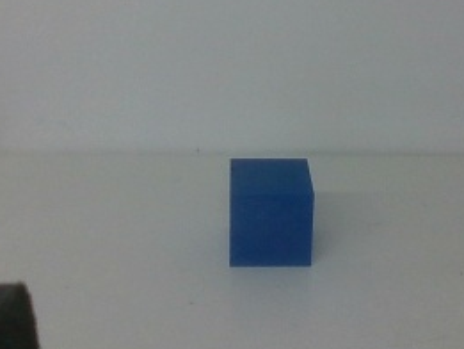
Hey, how wide's the blue cube? Give it in m. Just the number.
0.049

What's the camera's distance to the blue cube? Give it in m. Just the number.
0.479

